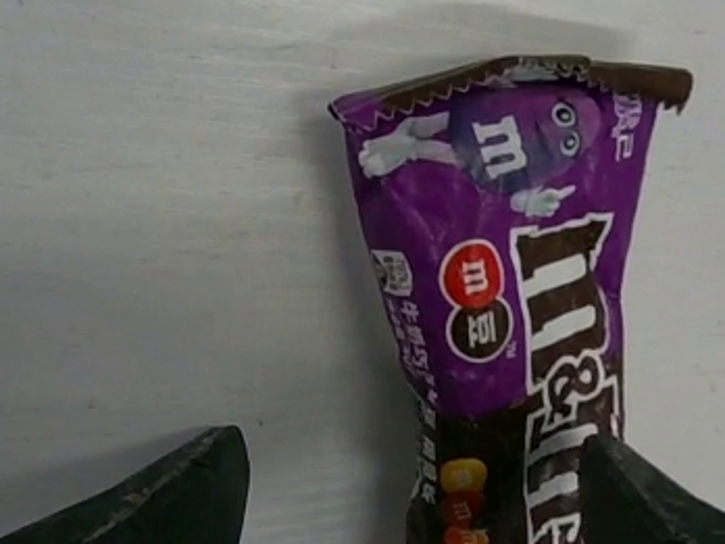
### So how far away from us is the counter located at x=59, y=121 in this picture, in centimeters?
Roughly 13 cm.

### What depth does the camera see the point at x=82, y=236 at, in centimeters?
Around 13 cm.

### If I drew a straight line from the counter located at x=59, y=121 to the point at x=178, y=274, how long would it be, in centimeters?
Roughly 3 cm in a straight line.

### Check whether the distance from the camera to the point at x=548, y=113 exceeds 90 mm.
Yes.

